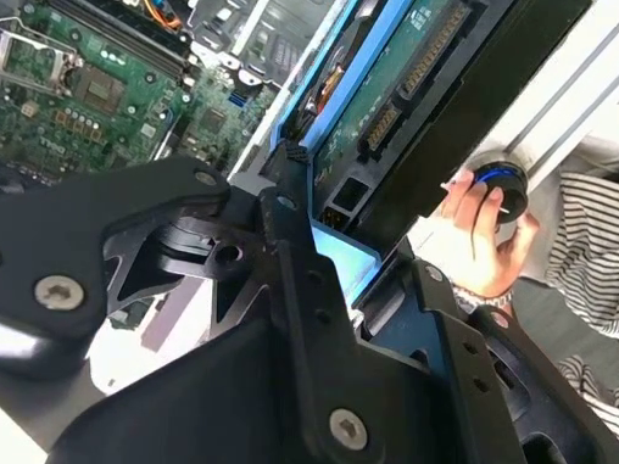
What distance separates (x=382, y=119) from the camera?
12.0cm

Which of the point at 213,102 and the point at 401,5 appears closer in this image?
the point at 401,5

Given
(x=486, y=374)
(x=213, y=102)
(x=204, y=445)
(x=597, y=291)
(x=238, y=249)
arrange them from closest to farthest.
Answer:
1. (x=204, y=445)
2. (x=486, y=374)
3. (x=238, y=249)
4. (x=213, y=102)
5. (x=597, y=291)

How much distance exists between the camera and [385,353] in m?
0.093

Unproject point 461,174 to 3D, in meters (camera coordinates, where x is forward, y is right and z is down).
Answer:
(0.512, 0.160, -0.061)

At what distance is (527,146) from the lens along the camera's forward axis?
51.6 cm

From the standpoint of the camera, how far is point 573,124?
19.74 inches

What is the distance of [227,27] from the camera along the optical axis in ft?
1.172

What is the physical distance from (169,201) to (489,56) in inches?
3.00

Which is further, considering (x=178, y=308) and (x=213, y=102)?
(x=213, y=102)

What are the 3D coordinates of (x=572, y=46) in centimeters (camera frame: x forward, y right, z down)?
(45.8, 25.2, -17.8)

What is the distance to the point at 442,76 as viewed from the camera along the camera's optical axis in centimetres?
11.1

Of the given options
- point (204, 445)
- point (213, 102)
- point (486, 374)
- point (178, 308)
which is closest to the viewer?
point (204, 445)

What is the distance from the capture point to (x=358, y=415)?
68 millimetres

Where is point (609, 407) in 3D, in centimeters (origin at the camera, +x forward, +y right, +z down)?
(66.8, 41.1, 24.0)

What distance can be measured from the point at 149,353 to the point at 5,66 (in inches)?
11.91

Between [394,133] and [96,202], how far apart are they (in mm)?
71

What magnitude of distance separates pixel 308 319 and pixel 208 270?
0.036m

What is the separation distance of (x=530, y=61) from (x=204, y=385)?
0.314ft

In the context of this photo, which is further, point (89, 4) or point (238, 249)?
point (89, 4)

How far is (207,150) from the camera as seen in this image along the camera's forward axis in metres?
0.498

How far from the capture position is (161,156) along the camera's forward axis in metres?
0.424

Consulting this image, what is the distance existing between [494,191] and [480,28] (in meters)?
0.402
